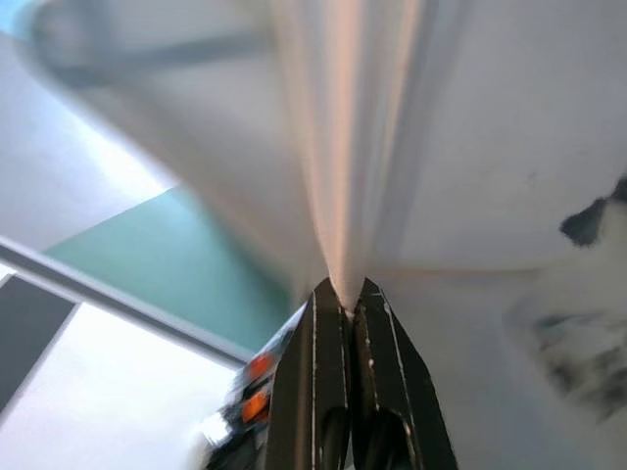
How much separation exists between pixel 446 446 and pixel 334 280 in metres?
0.043

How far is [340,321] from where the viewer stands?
82 mm

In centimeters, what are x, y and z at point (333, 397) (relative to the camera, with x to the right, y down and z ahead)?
(0.3, 2.8, 6.8)

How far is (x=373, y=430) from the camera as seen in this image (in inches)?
2.62

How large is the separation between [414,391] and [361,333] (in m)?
0.015

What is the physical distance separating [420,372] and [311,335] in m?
0.022

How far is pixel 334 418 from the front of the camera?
6.7 centimetres

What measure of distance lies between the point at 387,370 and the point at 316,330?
0.052ft

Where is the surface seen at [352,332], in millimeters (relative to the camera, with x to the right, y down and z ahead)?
(8, 20, 80)

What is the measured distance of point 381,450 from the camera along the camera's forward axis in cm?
6.6

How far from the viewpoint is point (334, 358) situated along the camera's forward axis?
74 mm

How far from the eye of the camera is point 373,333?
0.078 metres

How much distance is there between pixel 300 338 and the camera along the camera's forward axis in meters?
0.078

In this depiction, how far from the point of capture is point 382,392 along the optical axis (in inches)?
2.66

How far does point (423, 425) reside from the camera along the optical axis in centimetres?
6.5

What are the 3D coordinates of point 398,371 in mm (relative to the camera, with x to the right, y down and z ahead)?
(15, 25, 71)
